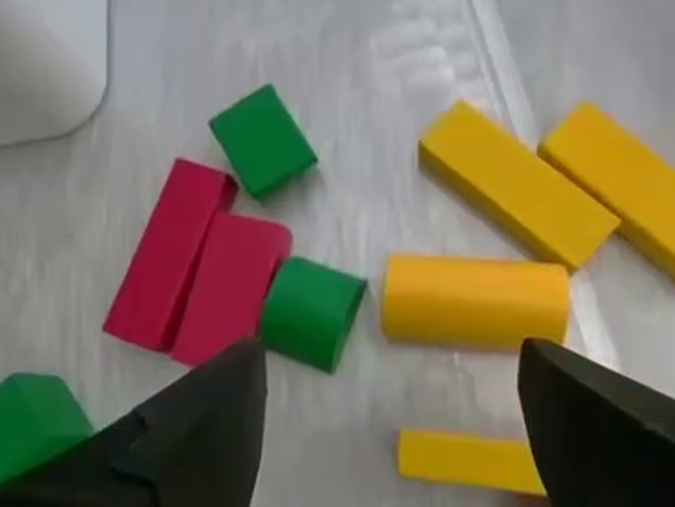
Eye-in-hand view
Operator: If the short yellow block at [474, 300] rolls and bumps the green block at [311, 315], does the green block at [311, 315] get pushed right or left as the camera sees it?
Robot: Left
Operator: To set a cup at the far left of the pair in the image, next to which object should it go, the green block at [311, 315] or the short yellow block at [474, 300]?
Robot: The green block
